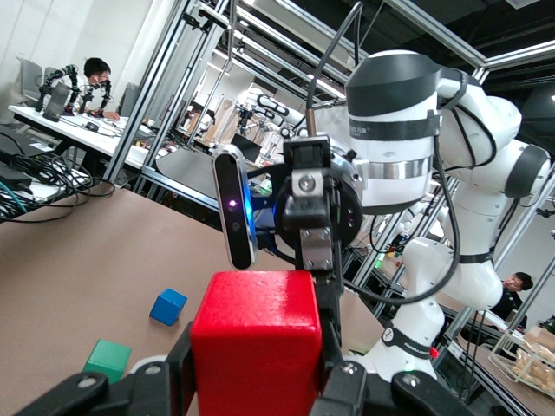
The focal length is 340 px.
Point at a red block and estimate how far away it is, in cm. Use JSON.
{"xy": [255, 331], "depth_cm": 12.3}
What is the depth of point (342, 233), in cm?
25.1
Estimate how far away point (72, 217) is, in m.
0.942
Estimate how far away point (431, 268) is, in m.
0.895
